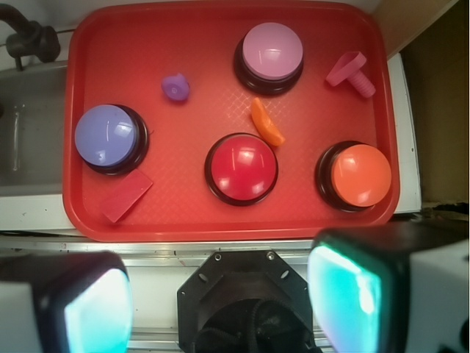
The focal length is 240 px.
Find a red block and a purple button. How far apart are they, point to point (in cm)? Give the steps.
Red block: pixel (125, 195), depth: about 29.0 cm
Purple button: pixel (109, 137), depth: about 26.7 cm
Gap across the image: about 6.8 cm
Depth gap = 29.0 - 26.7 = 2.3 cm
Total distance = sqrt(gap across the image^2 + depth gap^2) = sqrt(6.8^2 + 2.3^2) = 7.2 cm
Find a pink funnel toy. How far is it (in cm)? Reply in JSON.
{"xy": [349, 71], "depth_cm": 27.5}
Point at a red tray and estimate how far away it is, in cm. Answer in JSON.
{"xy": [221, 21], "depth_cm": 31.2}
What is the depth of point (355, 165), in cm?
26.9
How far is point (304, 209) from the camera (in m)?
0.295
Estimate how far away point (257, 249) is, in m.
0.287
